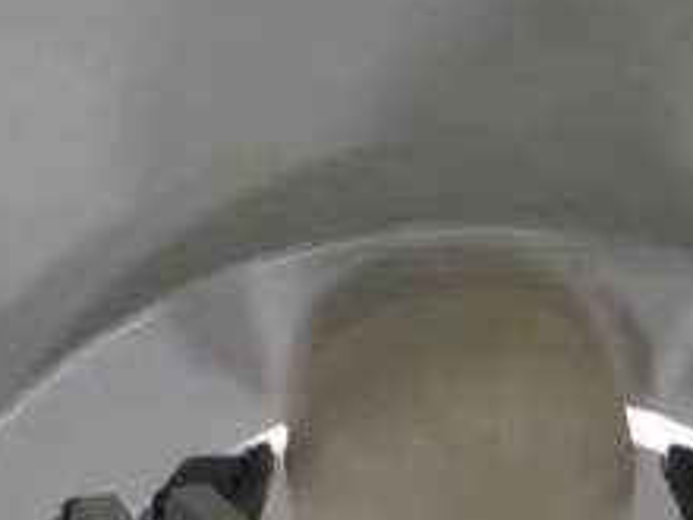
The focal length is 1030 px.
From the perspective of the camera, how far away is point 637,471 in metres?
0.258

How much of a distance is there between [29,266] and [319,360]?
0.247 ft

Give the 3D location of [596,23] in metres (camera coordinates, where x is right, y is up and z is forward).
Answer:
(0.062, 0.058, 0.249)

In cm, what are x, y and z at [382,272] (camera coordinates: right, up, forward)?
(0.9, -0.3, 24.0)

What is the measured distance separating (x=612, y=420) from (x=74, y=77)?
0.510 feet

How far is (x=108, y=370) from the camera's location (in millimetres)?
244

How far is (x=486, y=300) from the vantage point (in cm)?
23.9

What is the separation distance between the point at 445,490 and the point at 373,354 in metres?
0.040

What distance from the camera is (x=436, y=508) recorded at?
0.255 m

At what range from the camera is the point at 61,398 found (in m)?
0.243

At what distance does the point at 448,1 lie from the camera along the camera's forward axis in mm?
250

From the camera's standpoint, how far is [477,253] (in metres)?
0.239

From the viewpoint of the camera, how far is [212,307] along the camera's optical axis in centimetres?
24.3

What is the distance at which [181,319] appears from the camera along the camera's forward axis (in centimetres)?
24.3

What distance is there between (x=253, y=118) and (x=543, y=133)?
0.233 ft

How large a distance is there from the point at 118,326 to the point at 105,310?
0.016 meters

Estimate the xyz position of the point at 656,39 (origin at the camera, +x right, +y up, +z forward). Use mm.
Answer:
(77, 54, 248)
